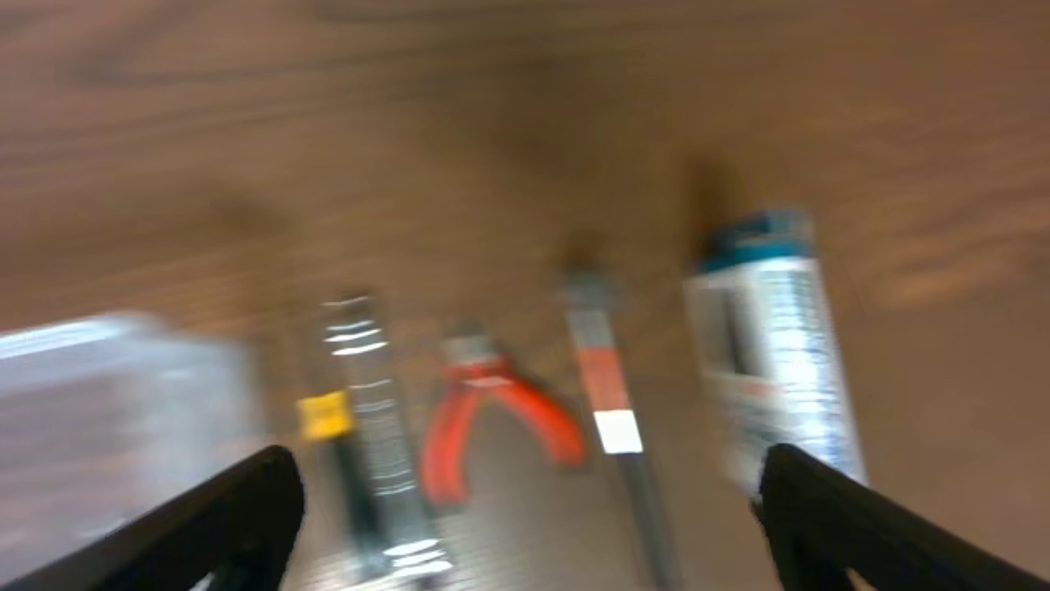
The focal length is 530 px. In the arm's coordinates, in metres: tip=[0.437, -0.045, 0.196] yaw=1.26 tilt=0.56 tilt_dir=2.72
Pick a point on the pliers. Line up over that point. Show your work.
Pliers: at (483, 376)
Where the gripper would land: (494, 401)
Error right in the image ≈ -0.006 m
Error up in the image ≈ 0.014 m
Image right, in the arm's axes = (cos(yaw), sin(yaw)) = (cos(1.26), sin(1.26)) = (0.306, 0.952)
Image up, in the arm's axes = (-sin(yaw), cos(yaw)) = (-0.952, 0.306)
Move = error right × image right + error up × image up = -0.006 × (0.306, 0.952) + 0.014 × (-0.952, 0.306) = (-0.015, -0.001) m
Target = tip + move = (0.437, -0.045) + (-0.015, -0.001) = (0.422, -0.046) m
Distance to move = √((-0.015)² + (-0.001)²) = 0.015 m
Already lined up (within 0.02 m)? 0.015 < 0.02, so yes
